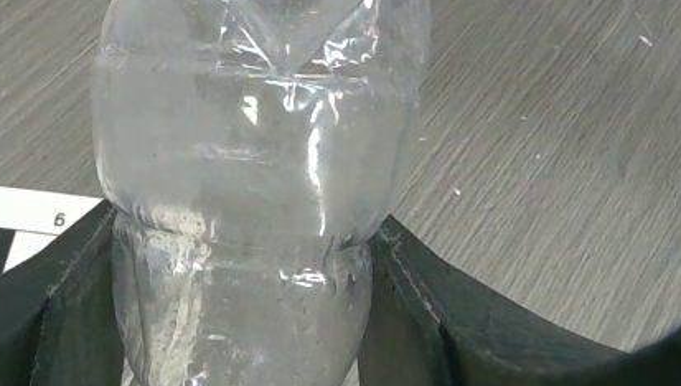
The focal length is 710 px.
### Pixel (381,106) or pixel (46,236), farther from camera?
pixel (46,236)

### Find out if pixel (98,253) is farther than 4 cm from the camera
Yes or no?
Yes

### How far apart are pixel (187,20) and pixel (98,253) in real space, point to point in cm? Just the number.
4.0

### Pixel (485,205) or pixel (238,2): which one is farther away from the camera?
pixel (485,205)

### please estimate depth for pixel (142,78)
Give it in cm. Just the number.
9.8

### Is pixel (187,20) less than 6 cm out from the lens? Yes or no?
No

